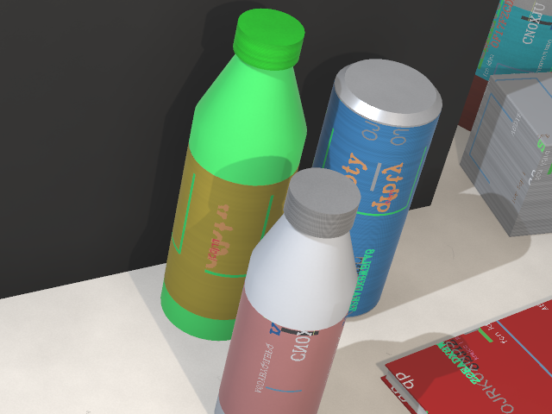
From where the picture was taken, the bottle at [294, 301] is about 553 millimeters away.
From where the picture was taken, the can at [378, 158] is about 627 millimeters away.
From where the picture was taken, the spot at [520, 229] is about 778 millimeters away.
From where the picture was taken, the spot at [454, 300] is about 727 millimeters away.
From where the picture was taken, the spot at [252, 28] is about 579 millimeters away.
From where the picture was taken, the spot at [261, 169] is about 601 millimeters away.
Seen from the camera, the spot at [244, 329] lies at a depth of 579 millimeters.
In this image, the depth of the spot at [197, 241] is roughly 633 millimeters.
